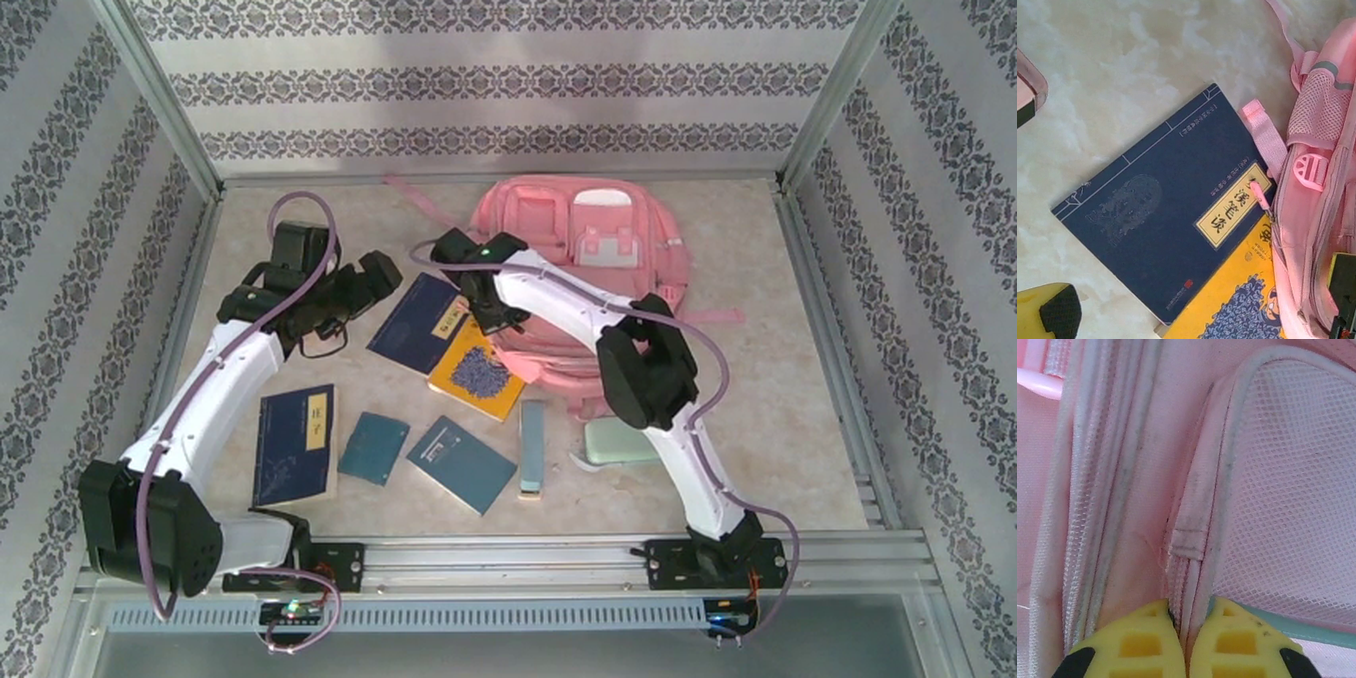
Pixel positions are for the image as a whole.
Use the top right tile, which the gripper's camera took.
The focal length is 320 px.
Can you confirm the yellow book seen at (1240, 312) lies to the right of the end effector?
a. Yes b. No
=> a.
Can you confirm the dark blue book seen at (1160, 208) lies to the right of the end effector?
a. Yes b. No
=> b.
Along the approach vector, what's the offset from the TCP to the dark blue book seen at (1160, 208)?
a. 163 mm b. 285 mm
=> a.
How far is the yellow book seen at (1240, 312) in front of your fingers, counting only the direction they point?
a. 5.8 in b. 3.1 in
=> a.
